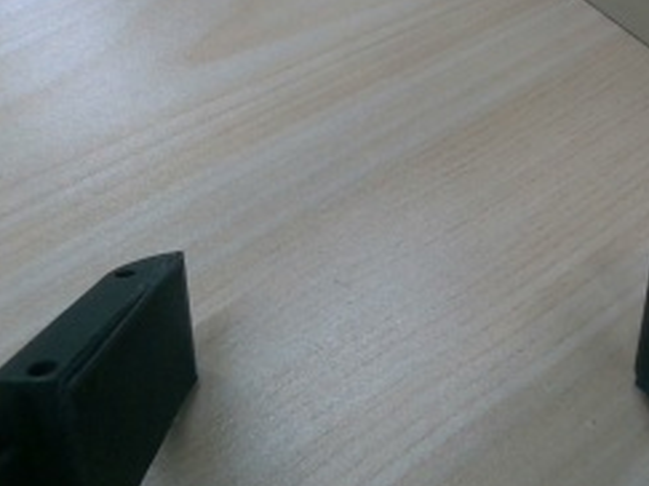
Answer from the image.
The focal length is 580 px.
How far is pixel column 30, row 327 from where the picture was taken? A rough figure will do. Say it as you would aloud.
eleven centimetres
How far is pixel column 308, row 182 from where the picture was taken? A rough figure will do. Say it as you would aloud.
twelve centimetres
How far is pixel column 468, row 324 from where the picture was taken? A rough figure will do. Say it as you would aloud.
eleven centimetres
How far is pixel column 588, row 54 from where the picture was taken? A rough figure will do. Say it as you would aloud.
fourteen centimetres
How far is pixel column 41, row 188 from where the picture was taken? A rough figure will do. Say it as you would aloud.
thirteen centimetres
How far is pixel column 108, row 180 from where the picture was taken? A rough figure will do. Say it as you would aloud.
thirteen centimetres
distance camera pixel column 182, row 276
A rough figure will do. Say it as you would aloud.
nine centimetres
